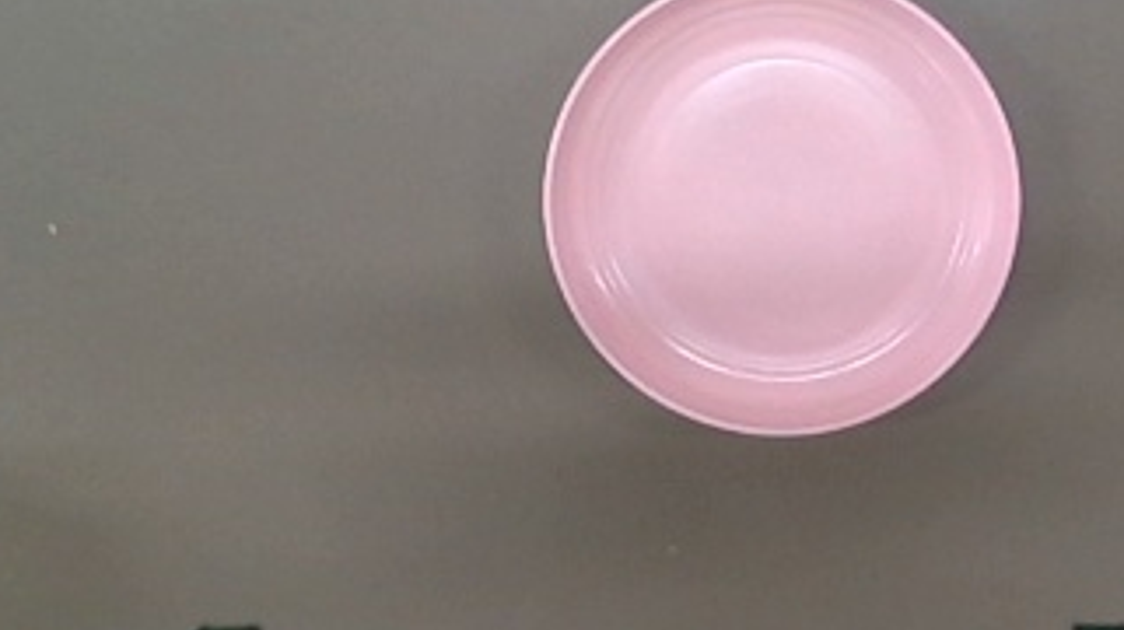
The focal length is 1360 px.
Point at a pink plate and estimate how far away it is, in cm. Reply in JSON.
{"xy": [782, 180], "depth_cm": 58.5}
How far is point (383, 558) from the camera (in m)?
0.610
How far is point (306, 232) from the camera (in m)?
0.595
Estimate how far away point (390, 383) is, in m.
0.602
